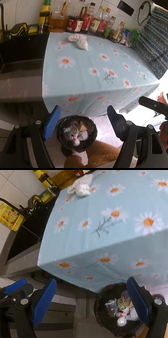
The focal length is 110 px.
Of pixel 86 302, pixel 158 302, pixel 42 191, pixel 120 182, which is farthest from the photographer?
pixel 86 302

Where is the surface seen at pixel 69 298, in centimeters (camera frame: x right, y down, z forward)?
(-15.1, 45.3, 107.3)

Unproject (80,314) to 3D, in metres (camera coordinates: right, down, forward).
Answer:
(-0.041, 0.636, 1.052)

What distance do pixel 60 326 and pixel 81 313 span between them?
278 mm

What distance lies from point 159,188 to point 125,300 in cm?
48.1

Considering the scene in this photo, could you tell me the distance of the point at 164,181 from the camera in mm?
172

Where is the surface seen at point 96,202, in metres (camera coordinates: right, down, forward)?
(0.032, -0.137, 0.272)

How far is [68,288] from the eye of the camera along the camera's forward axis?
42.08 inches

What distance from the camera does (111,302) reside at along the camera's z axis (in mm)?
485

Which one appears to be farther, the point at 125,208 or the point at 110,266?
the point at 110,266

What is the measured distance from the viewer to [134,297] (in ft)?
0.285

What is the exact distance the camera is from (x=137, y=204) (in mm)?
193

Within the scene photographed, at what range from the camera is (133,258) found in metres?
0.236

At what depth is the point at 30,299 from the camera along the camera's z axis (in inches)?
3.09

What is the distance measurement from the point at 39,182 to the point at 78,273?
60.8 cm

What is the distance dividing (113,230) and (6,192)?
836 millimetres

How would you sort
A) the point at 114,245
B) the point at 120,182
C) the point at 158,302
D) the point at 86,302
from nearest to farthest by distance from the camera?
the point at 158,302 → the point at 114,245 → the point at 120,182 → the point at 86,302

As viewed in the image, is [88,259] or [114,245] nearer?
[114,245]

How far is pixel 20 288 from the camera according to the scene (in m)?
0.145

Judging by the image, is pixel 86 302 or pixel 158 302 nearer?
pixel 158 302

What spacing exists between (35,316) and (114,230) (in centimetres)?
18.4

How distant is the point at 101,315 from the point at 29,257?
1.321 feet

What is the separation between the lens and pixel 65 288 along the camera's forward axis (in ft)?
3.377
